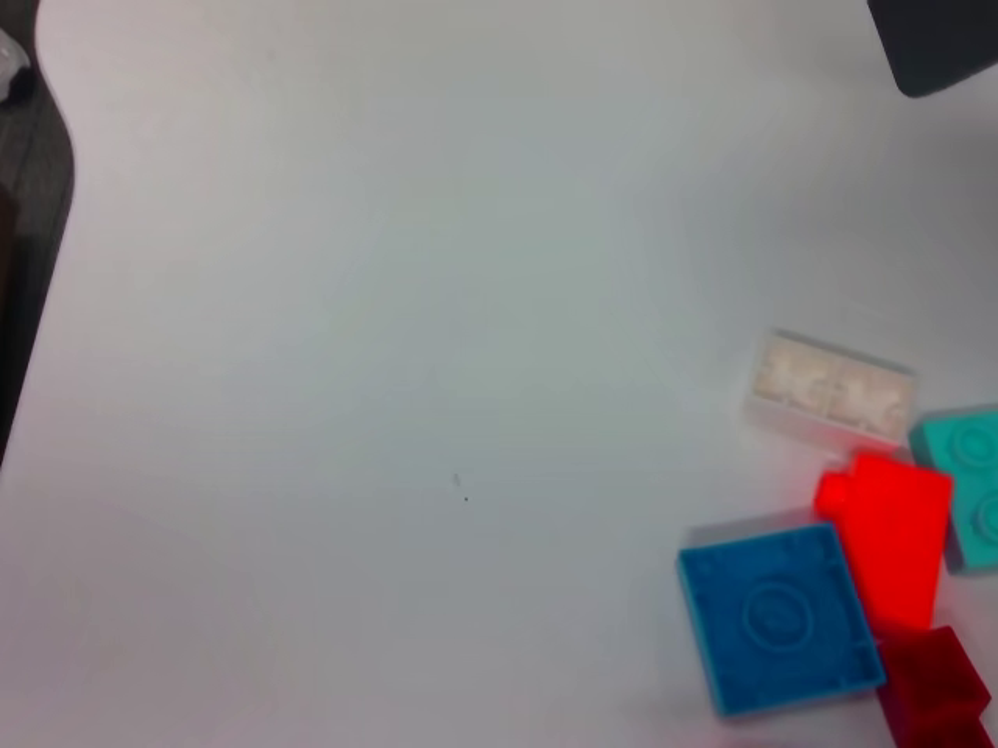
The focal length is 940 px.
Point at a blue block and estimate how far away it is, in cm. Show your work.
Location: (782, 630)
Opposite edges: (697, 640), (857, 598)
Size in the image = √((857 − 697)² + (640 − 598)²) = 165 px
Actual size ≈ 3.2 cm
Distance from the camera = focal length × actual size ÷ size in the image = 940 × 3.2 ÷ 165 = 18.2 cm
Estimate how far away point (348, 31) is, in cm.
24.9
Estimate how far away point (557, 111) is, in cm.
23.7
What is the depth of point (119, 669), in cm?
19.3
